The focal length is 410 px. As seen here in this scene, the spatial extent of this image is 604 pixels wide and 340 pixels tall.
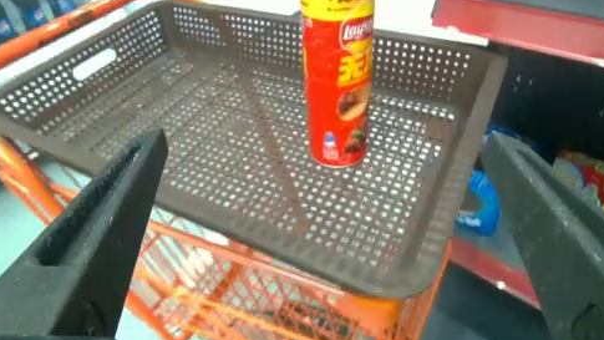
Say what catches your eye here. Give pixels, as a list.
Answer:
- chips can (338,69)
- basket (143,125)

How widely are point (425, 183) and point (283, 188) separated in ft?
0.478

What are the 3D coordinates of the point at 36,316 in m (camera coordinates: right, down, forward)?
(-0.044, 0.024, 0.066)

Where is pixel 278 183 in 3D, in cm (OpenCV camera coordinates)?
(-2.5, 1.4, 43.3)

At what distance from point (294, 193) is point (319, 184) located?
0.028m

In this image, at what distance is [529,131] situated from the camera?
73.8 centimetres

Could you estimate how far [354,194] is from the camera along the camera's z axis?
41.4 cm

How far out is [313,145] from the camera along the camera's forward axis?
1.417 ft

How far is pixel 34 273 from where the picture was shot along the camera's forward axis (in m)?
0.074

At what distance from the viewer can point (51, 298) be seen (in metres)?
0.069

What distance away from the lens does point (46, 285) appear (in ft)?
0.234

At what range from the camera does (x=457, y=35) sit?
0.500 m

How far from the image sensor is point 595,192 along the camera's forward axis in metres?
0.638
